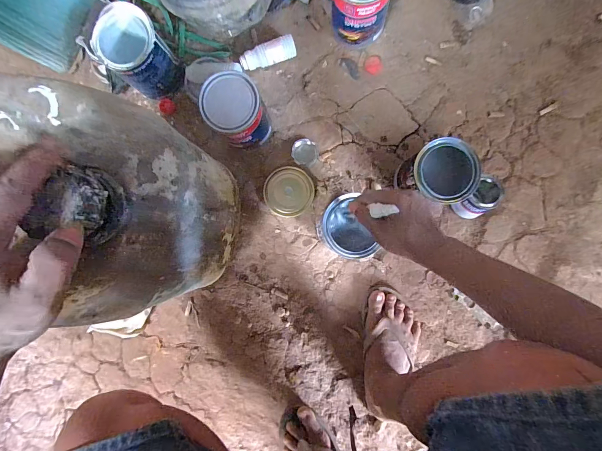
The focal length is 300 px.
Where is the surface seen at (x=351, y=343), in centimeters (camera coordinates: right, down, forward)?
(10.5, 24.6, 63.1)

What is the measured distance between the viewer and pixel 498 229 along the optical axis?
62.0 cm

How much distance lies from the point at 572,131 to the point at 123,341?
1.048m

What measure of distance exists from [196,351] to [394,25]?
2.666 ft

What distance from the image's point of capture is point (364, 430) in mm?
621

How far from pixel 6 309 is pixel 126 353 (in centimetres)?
54.4

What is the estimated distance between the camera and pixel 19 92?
0.242m

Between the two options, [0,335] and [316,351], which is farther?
[316,351]

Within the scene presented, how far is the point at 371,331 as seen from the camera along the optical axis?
0.590 metres

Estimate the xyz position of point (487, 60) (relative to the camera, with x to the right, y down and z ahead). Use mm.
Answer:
(392, -347, 635)

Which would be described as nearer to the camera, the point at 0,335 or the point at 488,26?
the point at 0,335

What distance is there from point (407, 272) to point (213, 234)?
0.398 metres

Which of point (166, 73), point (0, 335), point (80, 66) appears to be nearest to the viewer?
point (0, 335)

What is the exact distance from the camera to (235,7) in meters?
0.556

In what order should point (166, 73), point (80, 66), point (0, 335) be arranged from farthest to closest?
1. point (80, 66)
2. point (166, 73)
3. point (0, 335)

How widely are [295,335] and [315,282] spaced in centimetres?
11.9

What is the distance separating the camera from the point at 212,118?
1.735 feet

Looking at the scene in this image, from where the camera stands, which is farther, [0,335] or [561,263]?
[561,263]

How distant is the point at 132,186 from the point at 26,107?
0.094m

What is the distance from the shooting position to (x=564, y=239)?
625 millimetres

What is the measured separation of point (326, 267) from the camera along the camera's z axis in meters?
0.628

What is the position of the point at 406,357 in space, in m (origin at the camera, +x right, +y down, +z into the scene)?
(0.202, 0.252, 0.578)

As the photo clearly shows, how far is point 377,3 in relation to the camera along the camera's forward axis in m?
0.533
